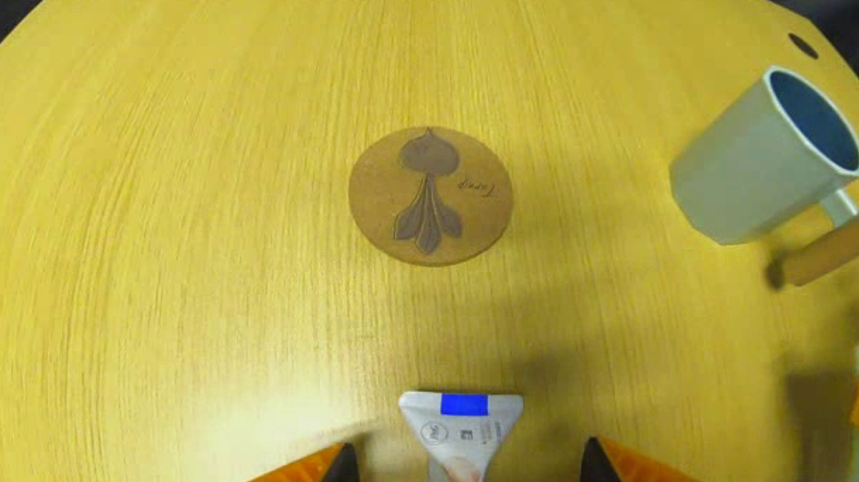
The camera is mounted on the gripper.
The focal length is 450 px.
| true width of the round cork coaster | 8.4 cm |
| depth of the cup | 18.2 cm |
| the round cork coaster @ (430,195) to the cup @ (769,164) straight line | 17.1 cm |
